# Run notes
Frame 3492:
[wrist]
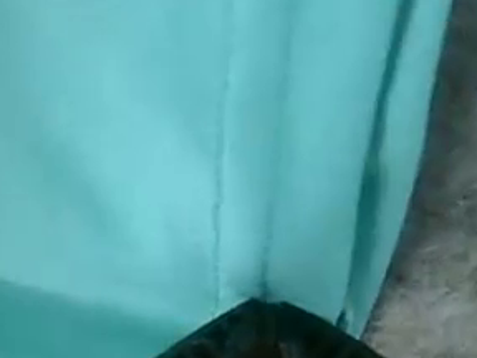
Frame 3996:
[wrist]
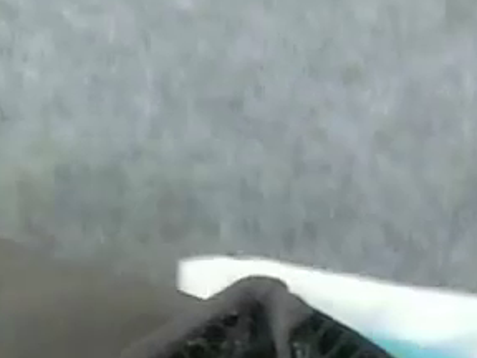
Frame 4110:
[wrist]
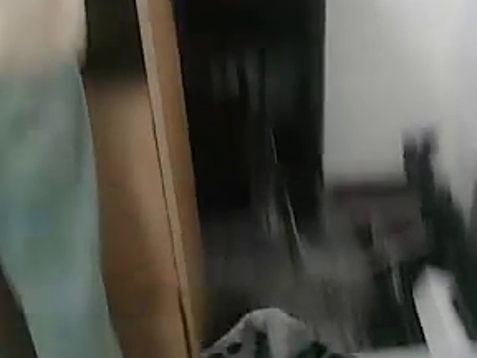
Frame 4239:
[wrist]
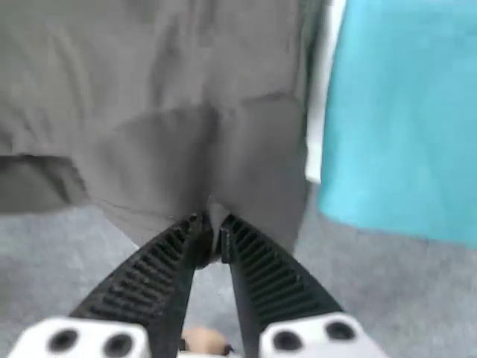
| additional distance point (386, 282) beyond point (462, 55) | 87mm |
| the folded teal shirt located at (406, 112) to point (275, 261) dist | 136mm |
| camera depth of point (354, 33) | 183mm |
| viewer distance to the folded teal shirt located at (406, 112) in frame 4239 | 191mm |
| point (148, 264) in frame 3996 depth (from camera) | 256mm |
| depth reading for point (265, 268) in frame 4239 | 100mm |
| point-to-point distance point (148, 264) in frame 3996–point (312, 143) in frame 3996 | 71mm |
